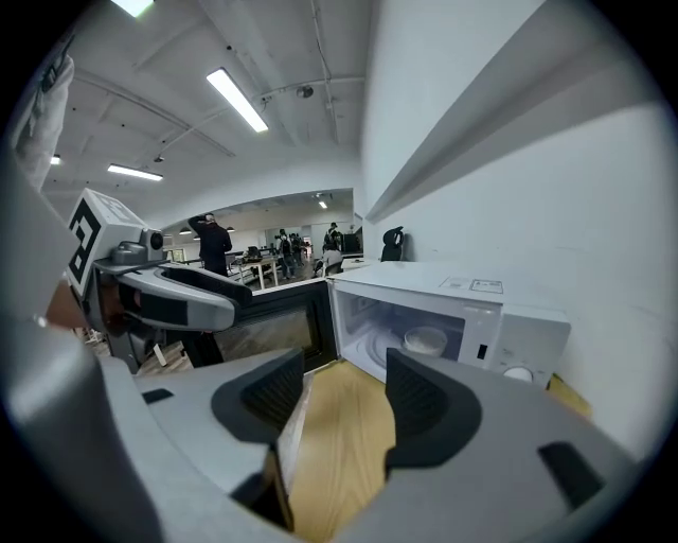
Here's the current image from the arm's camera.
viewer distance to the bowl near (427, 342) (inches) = 12.9
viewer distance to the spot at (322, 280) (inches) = 15.3
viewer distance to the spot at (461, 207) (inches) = 23.7
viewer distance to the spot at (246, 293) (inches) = 6.3
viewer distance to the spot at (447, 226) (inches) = 29.2
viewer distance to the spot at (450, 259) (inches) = 29.5
